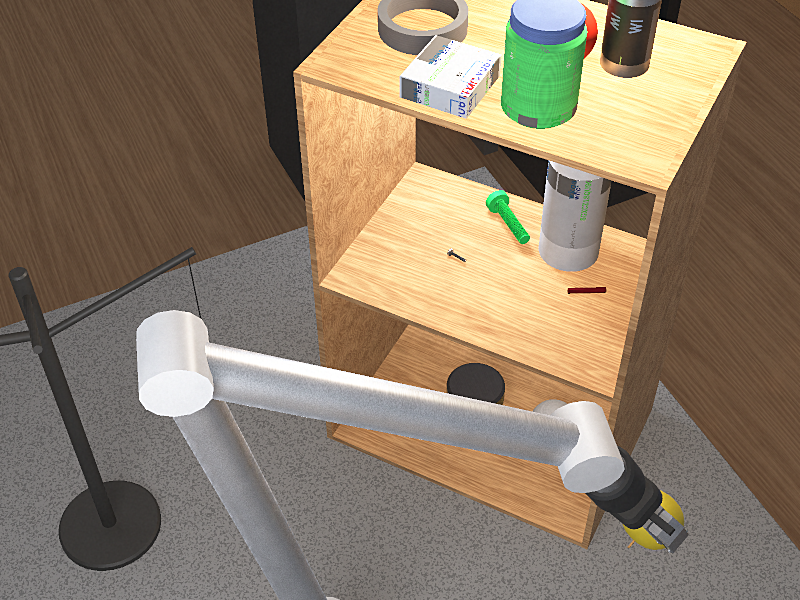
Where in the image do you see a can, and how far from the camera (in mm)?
(477,383), 1650 mm

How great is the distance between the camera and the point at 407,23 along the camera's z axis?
4.023ft

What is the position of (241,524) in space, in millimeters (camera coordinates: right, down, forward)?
(-147, 209, 1058)

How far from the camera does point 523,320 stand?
4.453 ft

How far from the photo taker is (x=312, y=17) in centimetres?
250.3

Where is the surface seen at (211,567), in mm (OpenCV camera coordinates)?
(-249, 353, 1500)

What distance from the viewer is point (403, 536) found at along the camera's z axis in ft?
5.02

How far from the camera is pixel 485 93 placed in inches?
44.83

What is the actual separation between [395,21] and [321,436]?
0.66 meters

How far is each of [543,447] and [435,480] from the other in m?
0.59

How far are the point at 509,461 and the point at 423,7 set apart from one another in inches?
26.20

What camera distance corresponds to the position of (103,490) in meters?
1.47

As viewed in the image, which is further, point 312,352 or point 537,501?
point 312,352

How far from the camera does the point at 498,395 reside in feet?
5.36

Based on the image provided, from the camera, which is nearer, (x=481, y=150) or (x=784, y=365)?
(x=784, y=365)

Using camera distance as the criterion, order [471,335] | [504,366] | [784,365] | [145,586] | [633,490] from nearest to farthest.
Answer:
[633,490], [471,335], [145,586], [504,366], [784,365]

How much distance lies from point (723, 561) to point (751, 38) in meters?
2.34

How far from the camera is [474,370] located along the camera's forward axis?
5.466 feet
